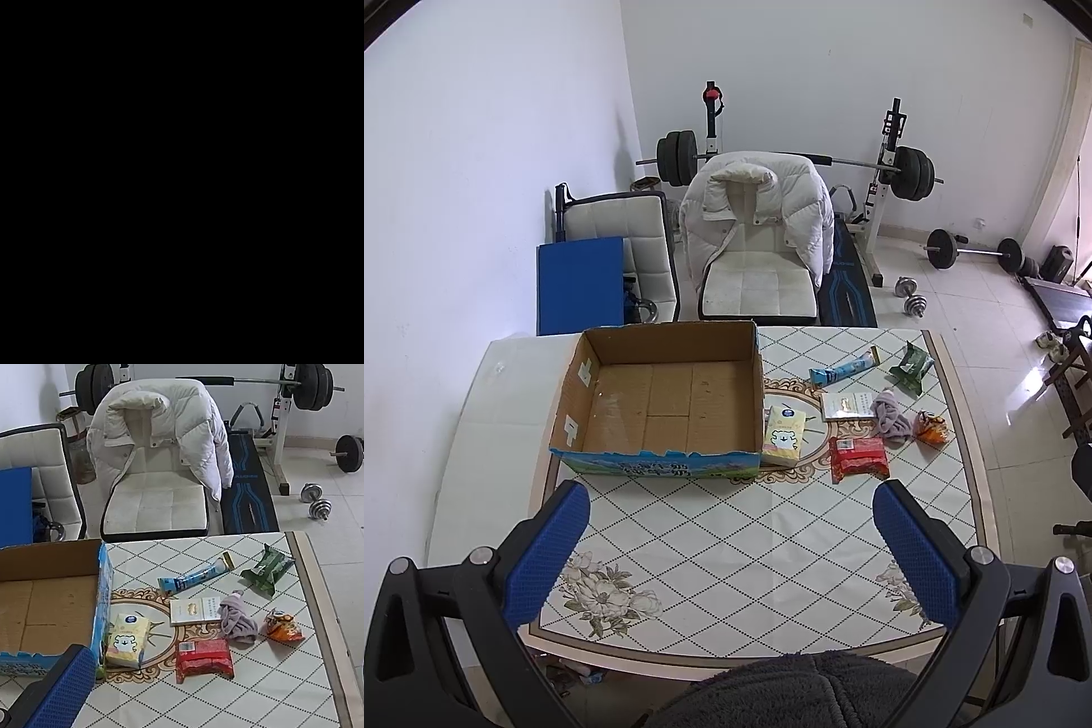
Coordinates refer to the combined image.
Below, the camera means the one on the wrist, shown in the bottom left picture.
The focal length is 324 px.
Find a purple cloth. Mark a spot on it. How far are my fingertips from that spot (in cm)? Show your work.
Where the fingertips would meet: pixel (229, 642), depth: about 12.9 cm
Purple cloth: pixel (239, 618), depth: about 59.3 cm
Ahead = object depth - fingertip depth = 59.3 - 12.9 = 46.4 cm
Right of the fingertips: about 2.3 cm
Down from the fingertips: about 8.3 cm
Total distance = sqrt(ahead^2 + right^2 + down^2) = sqrt(46.4^2 + 2.3^2 + 8.3^2) = 47.2 cm
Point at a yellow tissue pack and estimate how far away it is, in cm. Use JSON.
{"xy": [127, 644], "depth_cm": 54.2}
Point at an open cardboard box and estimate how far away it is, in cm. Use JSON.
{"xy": [32, 612], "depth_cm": 60.7}
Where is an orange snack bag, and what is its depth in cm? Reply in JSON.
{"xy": [282, 626], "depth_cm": 59.6}
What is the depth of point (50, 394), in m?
1.603
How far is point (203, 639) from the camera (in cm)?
60.8
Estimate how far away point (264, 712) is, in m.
0.517
